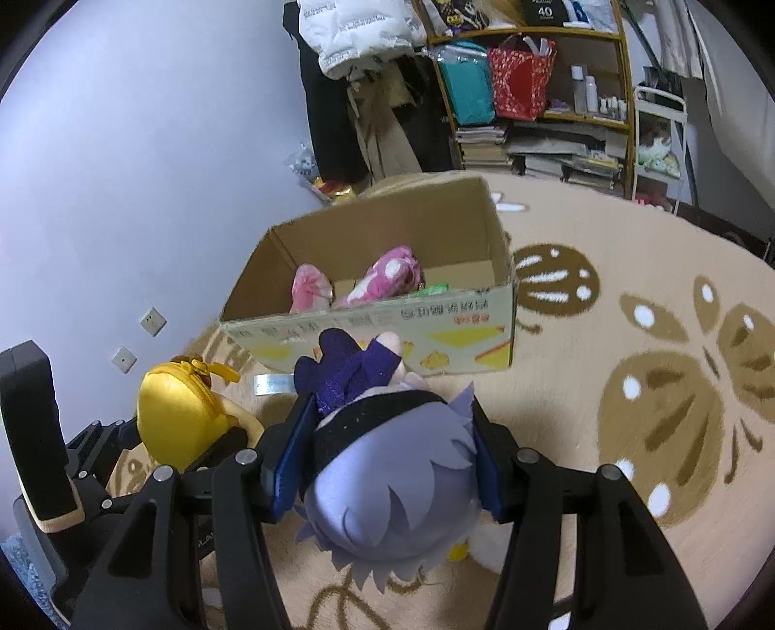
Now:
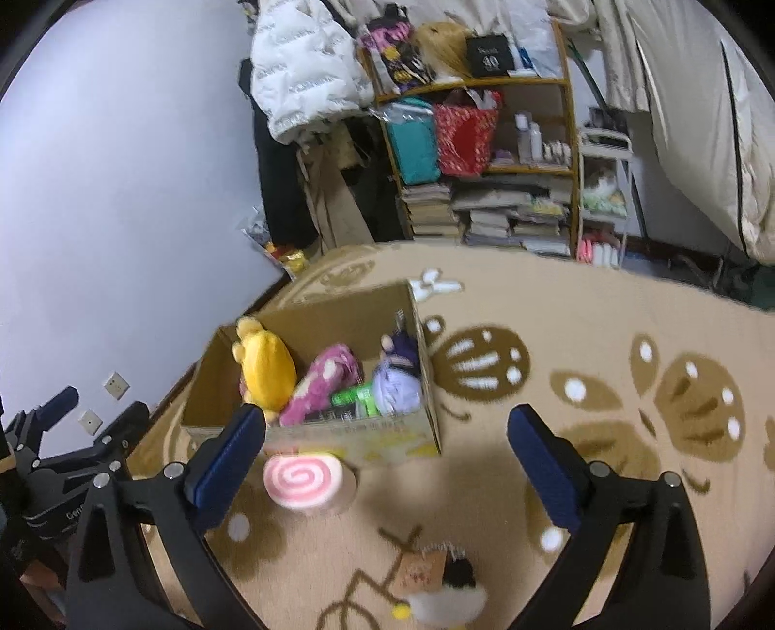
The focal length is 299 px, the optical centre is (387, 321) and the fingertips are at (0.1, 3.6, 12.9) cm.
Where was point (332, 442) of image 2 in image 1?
[398, 332]
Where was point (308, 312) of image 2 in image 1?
[372, 207]
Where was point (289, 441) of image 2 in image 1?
[348, 329]
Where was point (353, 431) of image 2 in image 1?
[427, 313]
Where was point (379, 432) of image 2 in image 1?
[456, 318]
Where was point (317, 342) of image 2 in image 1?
[378, 245]
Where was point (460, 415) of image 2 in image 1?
[530, 326]
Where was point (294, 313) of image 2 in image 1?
[357, 209]
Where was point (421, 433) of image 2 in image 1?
[500, 325]
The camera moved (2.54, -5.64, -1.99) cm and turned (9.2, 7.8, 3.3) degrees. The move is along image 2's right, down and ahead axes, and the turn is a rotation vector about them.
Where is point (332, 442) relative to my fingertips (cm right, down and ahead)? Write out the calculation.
Same point in image 1: (398, 332)
Lens distortion: too large to triangulate
Depth ≈ 22.9 cm
Right of the camera ≈ -4.5 cm
Down from the camera ≈ 10.0 cm
From the fingertips = (right, down, depth) - fingertips = (-4.5, 10.0, 22.9) - (0.1, 3.6, 12.9) = (-4.6, 6.4, 10.0) cm
Between the fingers? no
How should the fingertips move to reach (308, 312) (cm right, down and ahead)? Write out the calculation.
Same point in image 1: (372, 207)
Lens distortion: too large to triangulate
Depth ≈ 31.7 cm
Right of the camera = (x - centre x) · depth / focal length = (308 - 387) · 31.7 / 299 = -8.4 cm
Down from the camera = (y - centre y) · depth / focal length = (312 - 321) · 31.7 / 299 = -1.0 cm
From the fingertips = (right, down, depth) - fingertips = (-8.4, -1.0, 31.7) - (0.1, 3.6, 12.9) = (-8.5, -4.6, 18.8) cm
Between the fingers? no
